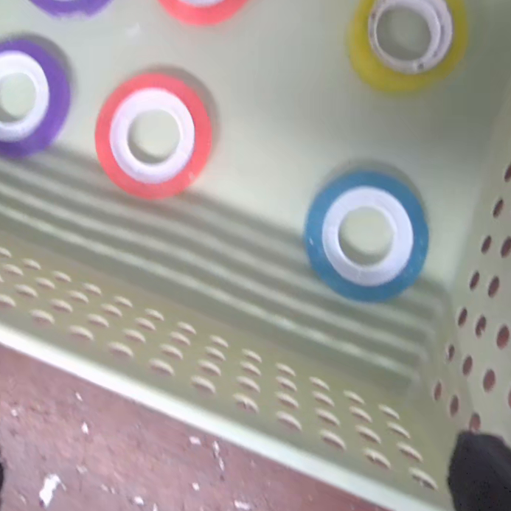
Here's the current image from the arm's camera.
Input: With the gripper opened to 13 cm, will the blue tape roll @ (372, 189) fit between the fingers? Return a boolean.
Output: true
